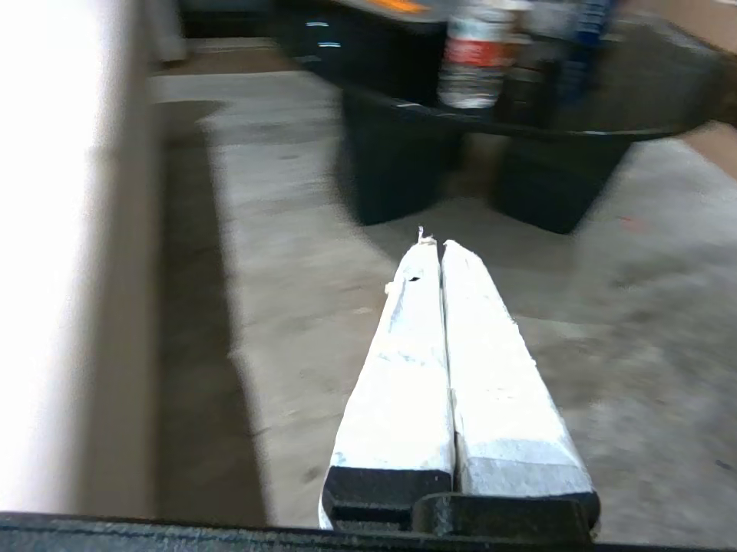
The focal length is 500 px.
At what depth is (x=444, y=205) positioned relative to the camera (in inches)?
48.97

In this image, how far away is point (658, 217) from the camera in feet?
4.187

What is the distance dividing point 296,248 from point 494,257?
44.1 centimetres

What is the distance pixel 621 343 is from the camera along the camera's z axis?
3.128 feet

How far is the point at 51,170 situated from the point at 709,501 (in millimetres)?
998

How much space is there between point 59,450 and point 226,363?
0.549m

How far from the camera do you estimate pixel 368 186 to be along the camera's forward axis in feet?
3.484

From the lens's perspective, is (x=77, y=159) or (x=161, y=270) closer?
(x=77, y=159)

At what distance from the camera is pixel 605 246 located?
116.9 centimetres

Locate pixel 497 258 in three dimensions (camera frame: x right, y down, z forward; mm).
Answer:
(292, -38, 1108)

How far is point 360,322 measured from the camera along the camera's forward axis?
95.7cm

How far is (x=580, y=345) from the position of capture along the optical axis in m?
0.944

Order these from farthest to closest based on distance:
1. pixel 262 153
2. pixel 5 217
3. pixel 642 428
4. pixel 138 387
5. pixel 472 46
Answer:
pixel 262 153, pixel 642 428, pixel 472 46, pixel 138 387, pixel 5 217

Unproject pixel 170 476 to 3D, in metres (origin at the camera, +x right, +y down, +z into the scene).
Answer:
(-0.285, 0.291, 0.723)

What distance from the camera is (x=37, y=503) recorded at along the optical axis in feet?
0.974

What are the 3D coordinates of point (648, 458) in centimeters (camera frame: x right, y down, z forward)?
(45.7, 29.9, 78.2)

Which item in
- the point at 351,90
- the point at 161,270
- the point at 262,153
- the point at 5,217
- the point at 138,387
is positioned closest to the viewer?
the point at 5,217

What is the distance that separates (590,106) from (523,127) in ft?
0.522

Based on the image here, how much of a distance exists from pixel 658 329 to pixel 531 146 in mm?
466

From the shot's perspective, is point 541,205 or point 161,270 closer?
point 161,270

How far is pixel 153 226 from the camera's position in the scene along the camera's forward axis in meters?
0.831

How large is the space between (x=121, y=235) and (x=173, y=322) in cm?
39.4

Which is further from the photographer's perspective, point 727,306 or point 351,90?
point 727,306
